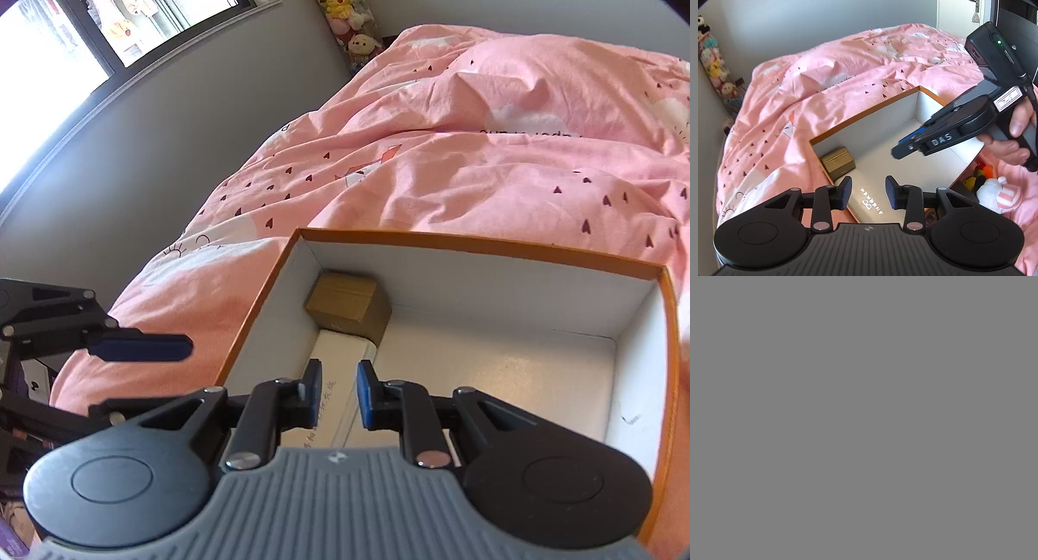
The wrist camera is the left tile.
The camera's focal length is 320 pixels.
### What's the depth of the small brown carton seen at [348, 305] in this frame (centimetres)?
28.7 cm

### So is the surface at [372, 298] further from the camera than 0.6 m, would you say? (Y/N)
N

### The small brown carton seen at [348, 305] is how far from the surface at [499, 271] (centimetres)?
13.3 cm

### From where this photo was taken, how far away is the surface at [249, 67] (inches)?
49.5 in

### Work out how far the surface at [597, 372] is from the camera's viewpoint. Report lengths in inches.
8.3 in

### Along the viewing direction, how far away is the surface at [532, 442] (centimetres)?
5.5 cm

